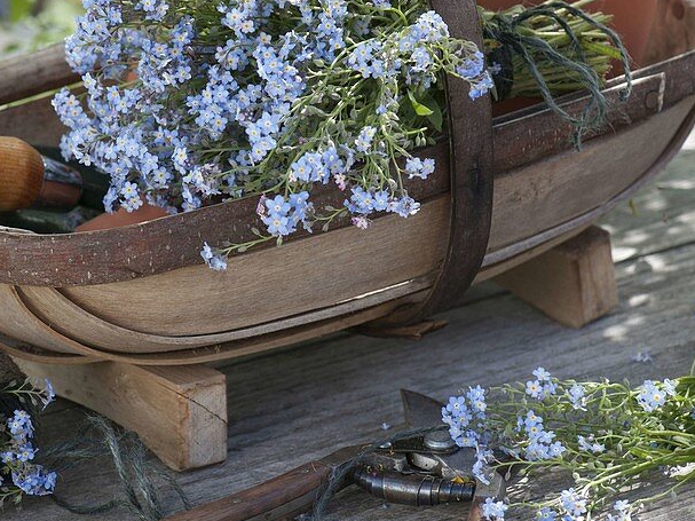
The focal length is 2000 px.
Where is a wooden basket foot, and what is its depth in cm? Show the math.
Location: (152, 403)
Edges: (17, 358), (226, 431)
Size in the image = √((226 − 17)² + (431 − 358)²) = 221 px
Physical size ≈ 9.9 cm
Depth = focal length × physical size ÷ size in the image = 2000 × 9.9 ÷ 221 = 89.6 cm
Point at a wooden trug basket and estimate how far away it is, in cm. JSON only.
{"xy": [300, 278], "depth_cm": 87.0}
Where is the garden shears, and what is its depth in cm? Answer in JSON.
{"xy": [303, 484], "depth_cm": 83.7}
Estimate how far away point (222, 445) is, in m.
0.889
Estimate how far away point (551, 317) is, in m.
1.000
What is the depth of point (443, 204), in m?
0.877
